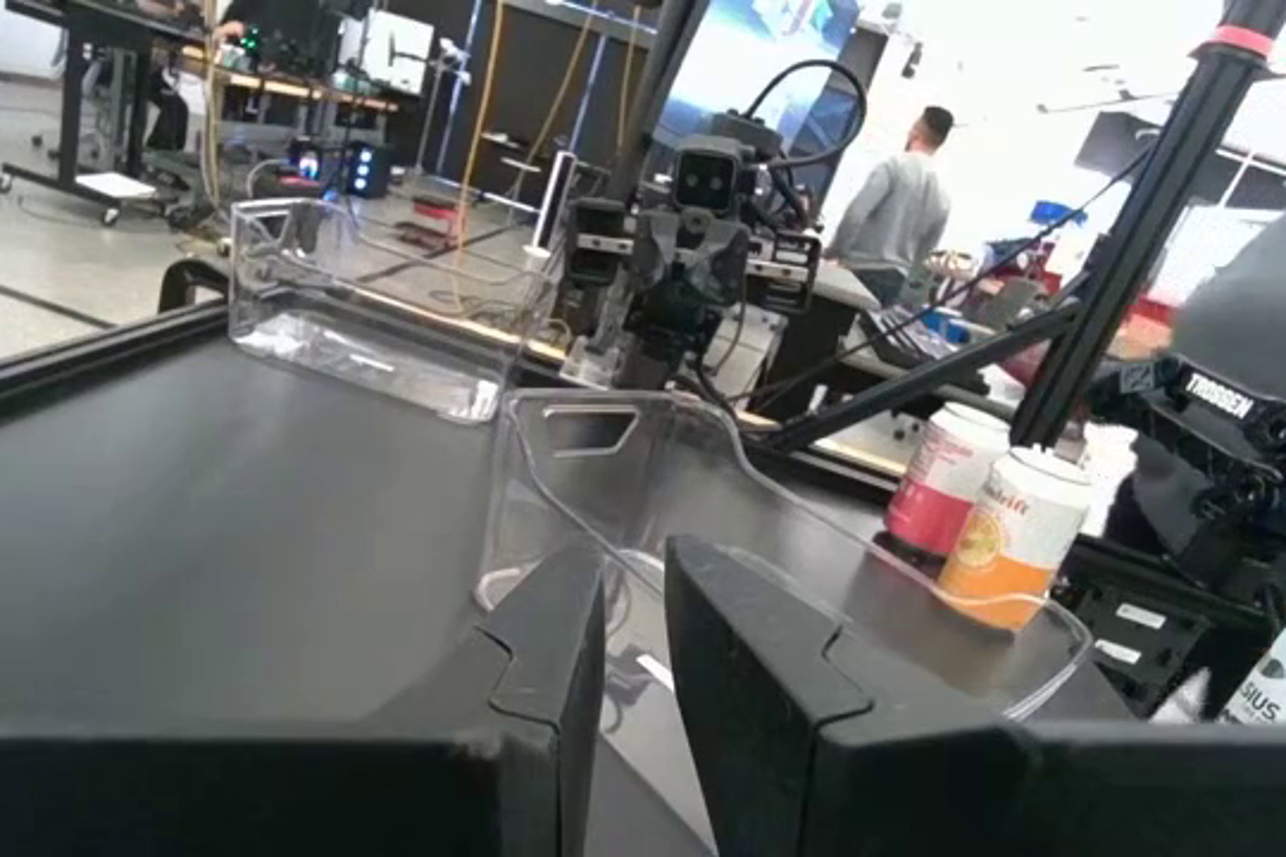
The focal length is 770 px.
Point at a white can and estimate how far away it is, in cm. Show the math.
Position in the image: (965, 441)
Endpoints: (912, 547), (979, 412)
Apparent size = √((979 - 912)² + (547 - 412)²) = 151 px
True size ≈ 12.9 cm
Depth = focal length · true size / apparent size = 770 · 12.9 / 151 = 65.8 cm
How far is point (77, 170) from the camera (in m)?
4.22
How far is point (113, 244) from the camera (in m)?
3.89
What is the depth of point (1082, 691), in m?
0.51
